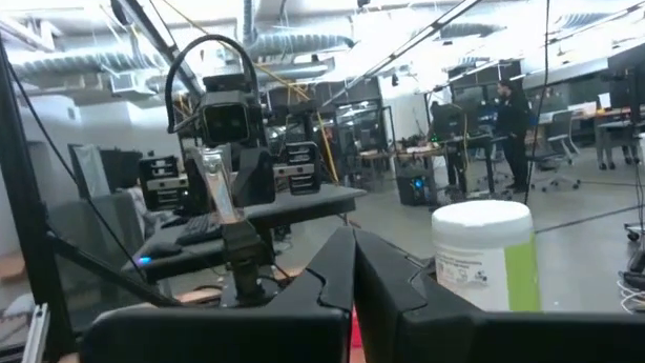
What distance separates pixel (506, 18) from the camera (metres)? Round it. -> 5.1m
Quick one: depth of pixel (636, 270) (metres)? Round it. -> 2.3m
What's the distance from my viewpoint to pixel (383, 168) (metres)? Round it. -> 5.8m
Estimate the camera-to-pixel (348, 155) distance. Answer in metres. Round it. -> 5.8m
